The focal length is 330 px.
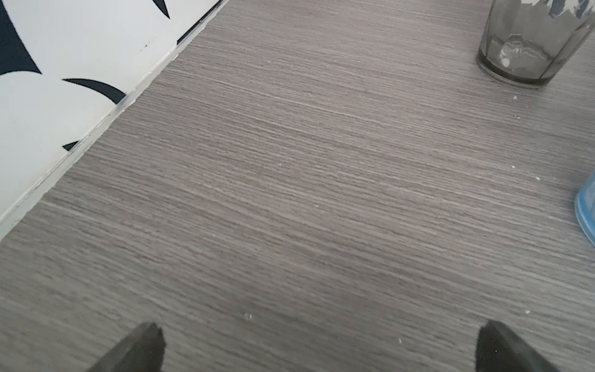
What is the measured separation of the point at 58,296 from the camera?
17.5 centimetres

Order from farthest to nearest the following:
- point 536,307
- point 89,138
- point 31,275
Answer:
point 89,138 > point 31,275 > point 536,307

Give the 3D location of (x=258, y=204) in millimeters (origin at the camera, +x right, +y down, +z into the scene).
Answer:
(-22, 9, 199)

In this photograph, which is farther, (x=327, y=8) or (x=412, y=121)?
(x=327, y=8)

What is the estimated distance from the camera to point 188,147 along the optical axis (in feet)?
0.739

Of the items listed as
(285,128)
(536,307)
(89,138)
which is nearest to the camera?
(536,307)

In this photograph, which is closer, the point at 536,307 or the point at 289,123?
the point at 536,307

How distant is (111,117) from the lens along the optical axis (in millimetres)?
318

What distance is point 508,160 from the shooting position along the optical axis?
8.28 inches

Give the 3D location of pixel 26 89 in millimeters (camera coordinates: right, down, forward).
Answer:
(-199, -67, 250)

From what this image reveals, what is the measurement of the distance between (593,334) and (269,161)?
18.9cm

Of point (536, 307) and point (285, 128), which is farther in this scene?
point (285, 128)

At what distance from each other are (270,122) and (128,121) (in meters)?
0.102

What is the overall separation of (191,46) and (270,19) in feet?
0.260

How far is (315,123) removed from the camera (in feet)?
0.766

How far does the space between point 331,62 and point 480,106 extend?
12.2cm

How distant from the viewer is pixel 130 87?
338 mm

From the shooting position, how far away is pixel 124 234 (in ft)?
0.632

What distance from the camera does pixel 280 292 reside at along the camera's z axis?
17.1cm

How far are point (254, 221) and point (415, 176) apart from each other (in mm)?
103

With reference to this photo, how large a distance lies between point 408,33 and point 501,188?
166 mm

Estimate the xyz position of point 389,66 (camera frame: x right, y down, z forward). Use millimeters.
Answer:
(79, -95, 267)

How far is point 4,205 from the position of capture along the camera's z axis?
0.263 metres
